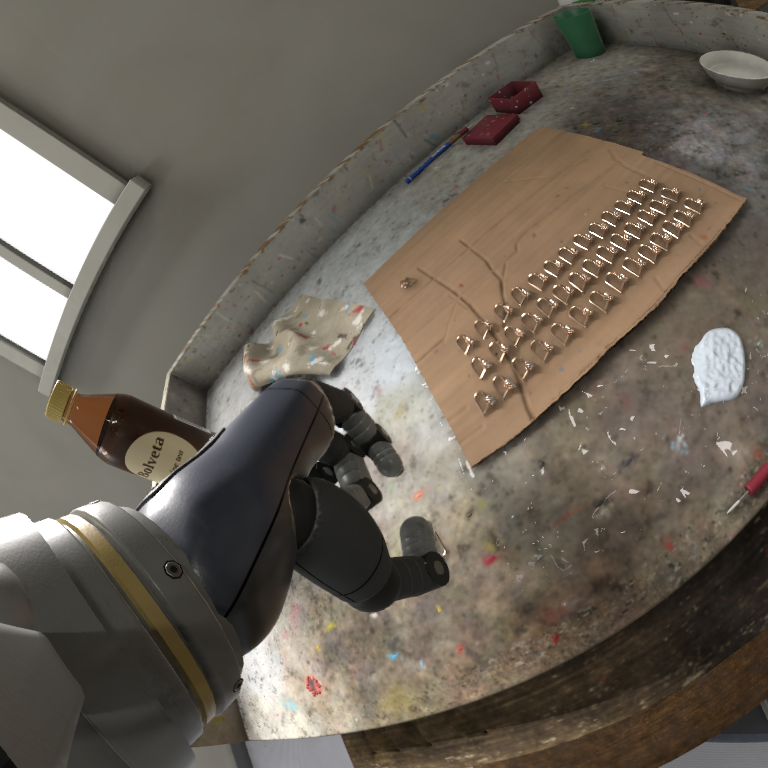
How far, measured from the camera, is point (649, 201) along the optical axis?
183mm

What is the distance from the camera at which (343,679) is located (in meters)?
0.18

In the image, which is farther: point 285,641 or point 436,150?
point 436,150

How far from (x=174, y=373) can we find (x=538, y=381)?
0.52 meters

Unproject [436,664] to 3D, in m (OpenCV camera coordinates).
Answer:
(0.030, 0.159, 0.158)

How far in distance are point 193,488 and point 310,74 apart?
65.3 centimetres

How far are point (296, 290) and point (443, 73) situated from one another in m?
0.51

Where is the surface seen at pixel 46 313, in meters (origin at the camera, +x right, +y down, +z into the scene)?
(-0.684, -0.143, 0.490)

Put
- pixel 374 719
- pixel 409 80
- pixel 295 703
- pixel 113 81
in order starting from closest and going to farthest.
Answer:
pixel 374 719
pixel 295 703
pixel 113 81
pixel 409 80

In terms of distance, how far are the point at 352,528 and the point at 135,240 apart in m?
0.67

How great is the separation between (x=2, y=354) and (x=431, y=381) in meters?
0.90

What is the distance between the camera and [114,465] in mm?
244

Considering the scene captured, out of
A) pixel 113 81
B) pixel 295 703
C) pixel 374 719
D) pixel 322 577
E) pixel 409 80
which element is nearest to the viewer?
pixel 322 577

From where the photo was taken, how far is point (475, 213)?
29.6cm

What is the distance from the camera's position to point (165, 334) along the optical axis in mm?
649

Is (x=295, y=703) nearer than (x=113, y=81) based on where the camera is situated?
Yes

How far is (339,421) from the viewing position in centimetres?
17.5

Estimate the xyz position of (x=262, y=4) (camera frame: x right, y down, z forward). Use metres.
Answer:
(-0.194, -0.605, 0.316)

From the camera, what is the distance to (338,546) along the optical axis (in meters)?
0.09

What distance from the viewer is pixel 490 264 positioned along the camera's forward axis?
0.26 m

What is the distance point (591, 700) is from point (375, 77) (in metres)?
0.80

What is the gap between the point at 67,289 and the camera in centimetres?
47.5
